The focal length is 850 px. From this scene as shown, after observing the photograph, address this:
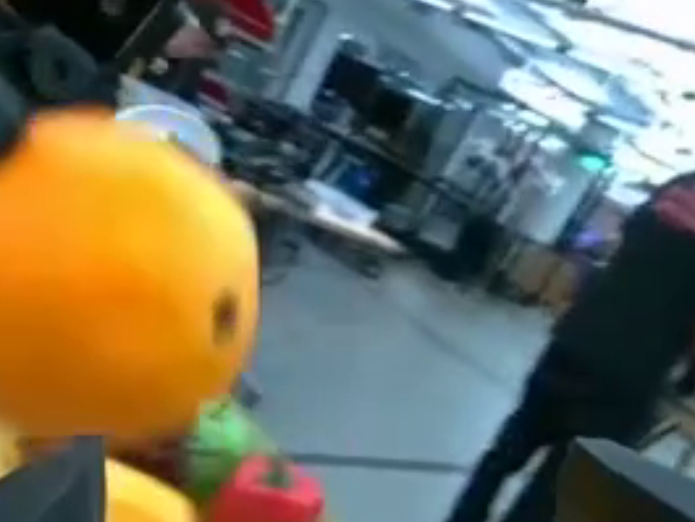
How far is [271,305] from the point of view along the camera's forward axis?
4.294 metres

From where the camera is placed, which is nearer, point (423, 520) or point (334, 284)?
point (423, 520)

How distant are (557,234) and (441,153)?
88.6cm

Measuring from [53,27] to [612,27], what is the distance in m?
5.694

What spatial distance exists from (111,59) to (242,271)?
12.8cm

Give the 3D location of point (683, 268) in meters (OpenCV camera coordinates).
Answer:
(0.805, 0.024, 2.176)

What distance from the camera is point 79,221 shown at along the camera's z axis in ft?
0.509

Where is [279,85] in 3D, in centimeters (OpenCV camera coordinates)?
(-45.6, -111.4, 550.7)

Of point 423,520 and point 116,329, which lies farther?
point 423,520

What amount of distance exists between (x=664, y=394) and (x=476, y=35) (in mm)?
3793

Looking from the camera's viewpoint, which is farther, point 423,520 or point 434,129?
point 434,129

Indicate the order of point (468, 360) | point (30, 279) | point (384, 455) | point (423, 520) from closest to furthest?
point (30, 279) < point (423, 520) < point (384, 455) < point (468, 360)

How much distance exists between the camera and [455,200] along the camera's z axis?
5601 mm

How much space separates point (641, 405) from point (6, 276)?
7.536 feet

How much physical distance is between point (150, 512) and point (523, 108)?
17.562 ft

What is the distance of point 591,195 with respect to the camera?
5543mm

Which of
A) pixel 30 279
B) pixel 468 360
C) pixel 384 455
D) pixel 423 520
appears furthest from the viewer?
pixel 468 360

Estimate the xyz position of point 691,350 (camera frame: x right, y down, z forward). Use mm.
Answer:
(852, 229, 2234)

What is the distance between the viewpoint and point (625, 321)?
7.410ft

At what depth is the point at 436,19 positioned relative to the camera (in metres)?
5.625

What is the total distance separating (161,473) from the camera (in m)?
0.578

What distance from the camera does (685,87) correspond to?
5337 mm

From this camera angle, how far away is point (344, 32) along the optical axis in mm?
5582
